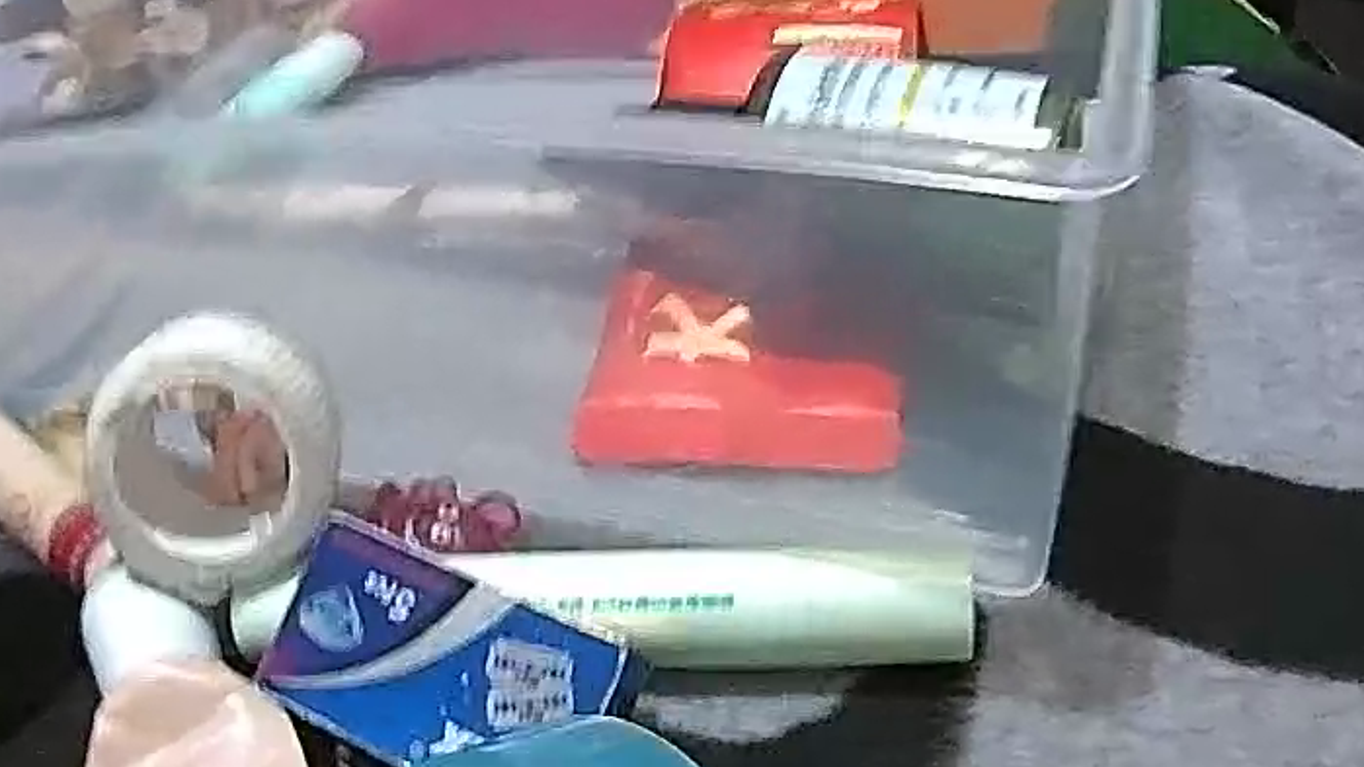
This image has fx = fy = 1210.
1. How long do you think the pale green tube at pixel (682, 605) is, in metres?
It's 0.056 metres long.
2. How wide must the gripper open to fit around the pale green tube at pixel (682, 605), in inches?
I'd estimate 0.6 inches.
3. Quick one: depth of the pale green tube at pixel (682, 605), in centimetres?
The pale green tube at pixel (682, 605) sits about 15.6 centimetres away.
